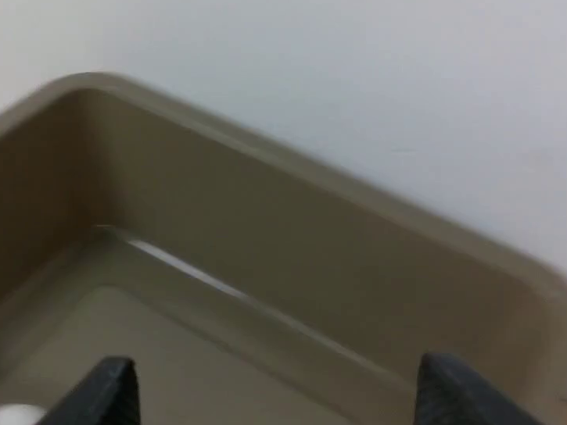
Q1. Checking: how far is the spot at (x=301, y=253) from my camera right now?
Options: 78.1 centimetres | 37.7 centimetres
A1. 37.7 centimetres

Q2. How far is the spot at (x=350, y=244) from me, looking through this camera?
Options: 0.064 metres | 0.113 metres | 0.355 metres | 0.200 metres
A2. 0.355 metres

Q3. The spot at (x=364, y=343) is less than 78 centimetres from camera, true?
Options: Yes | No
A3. Yes

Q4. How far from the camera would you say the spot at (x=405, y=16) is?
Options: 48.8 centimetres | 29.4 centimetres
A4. 29.4 centimetres

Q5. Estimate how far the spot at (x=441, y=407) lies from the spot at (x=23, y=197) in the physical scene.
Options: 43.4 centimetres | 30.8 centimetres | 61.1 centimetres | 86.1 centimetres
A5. 30.8 centimetres

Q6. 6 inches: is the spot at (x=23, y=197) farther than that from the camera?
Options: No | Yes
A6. Yes

